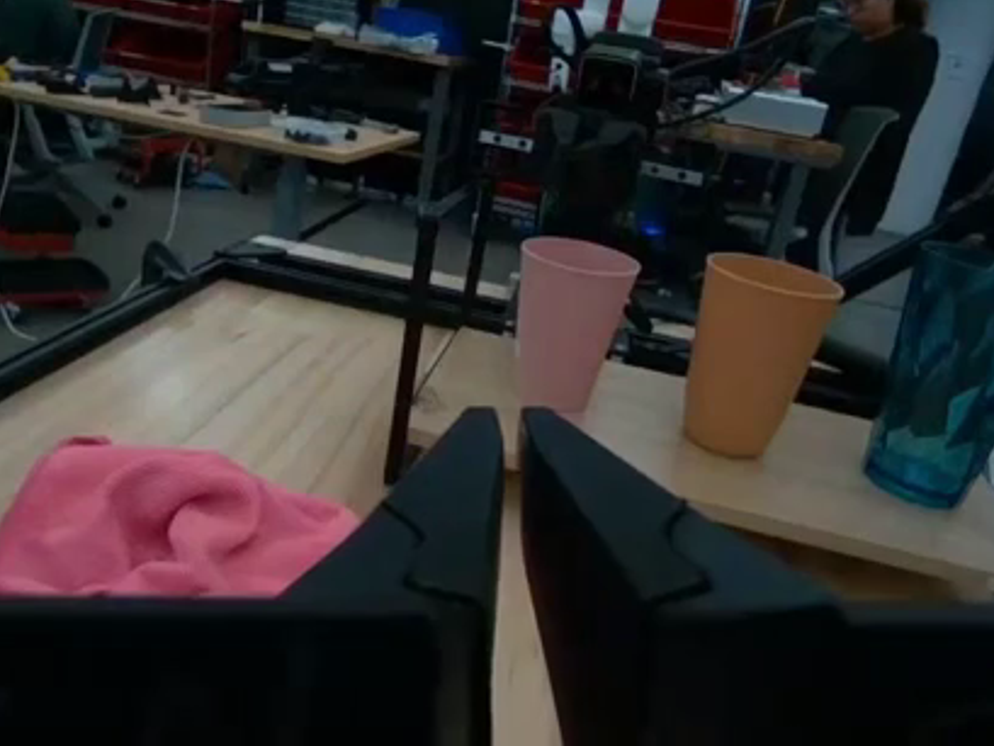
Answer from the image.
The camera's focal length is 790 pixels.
Q1. Which way along the image's horizontal axis does the orange-brown cup at (769, 304) need to go to meet the pink cloth at (132, 518)? Reply with left or right.
A1. left

Q2. Starting at the pink cloth at (132, 518) in the picture, would you move down or up to reach the pink cup at (579, 275)?
A2. up

Q3. The pink cup at (579, 275) stays put; if you carried the pink cloth at (132, 518) there, would you move it right or left across the image?
A3. right

Q4. Would the gripper, opening to 3cm, be too small for the orange-brown cup at (769, 304)?
A4. yes

Q5. Where is the pink cloth at (132, 518) vertically in the frame compared to the orange-brown cup at (769, 304), up or down?
A5. down

